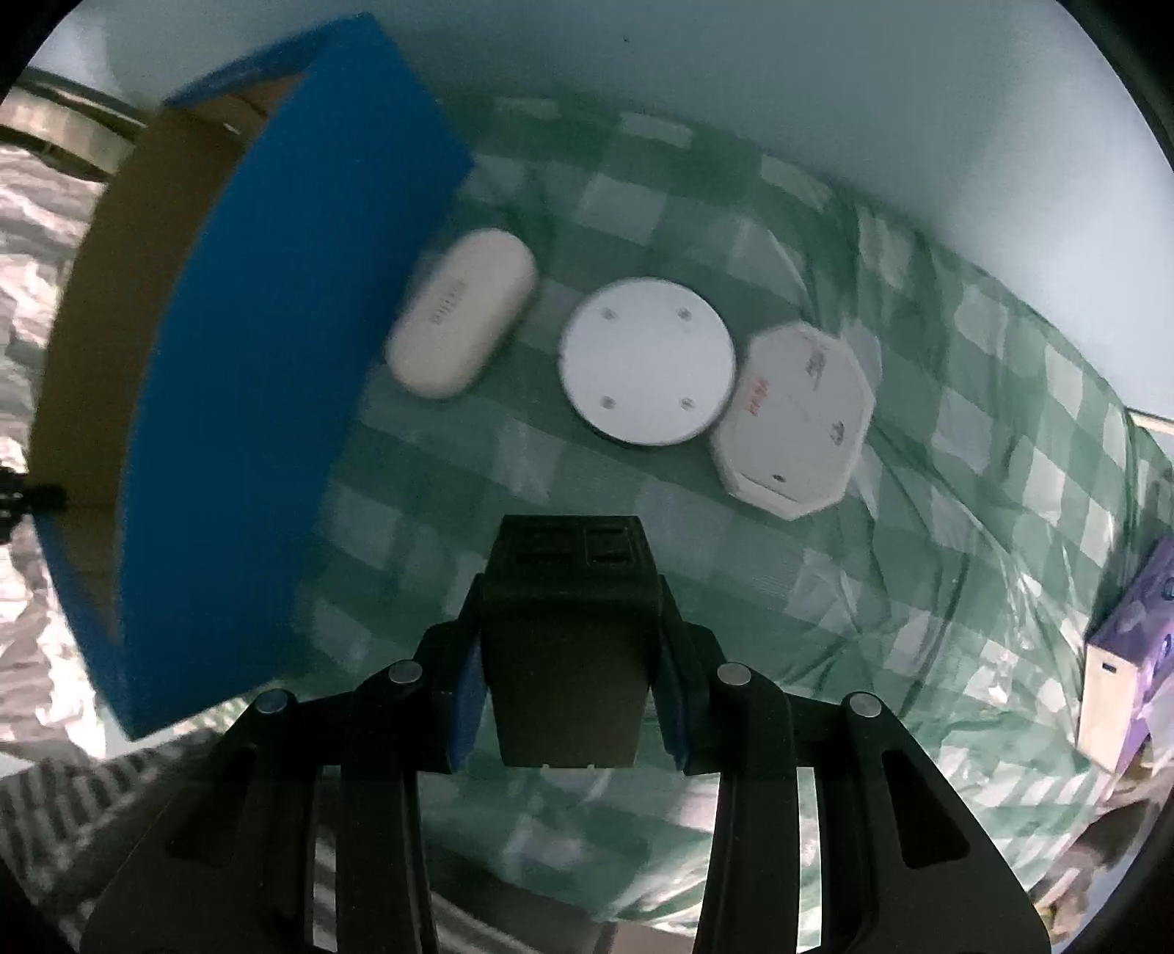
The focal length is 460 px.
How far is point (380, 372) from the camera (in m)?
0.192
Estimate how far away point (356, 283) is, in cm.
16.0
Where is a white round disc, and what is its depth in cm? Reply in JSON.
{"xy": [646, 352], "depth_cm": 14.2}
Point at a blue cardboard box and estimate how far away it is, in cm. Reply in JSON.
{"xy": [250, 249], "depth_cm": 10.3}
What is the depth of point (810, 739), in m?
0.063
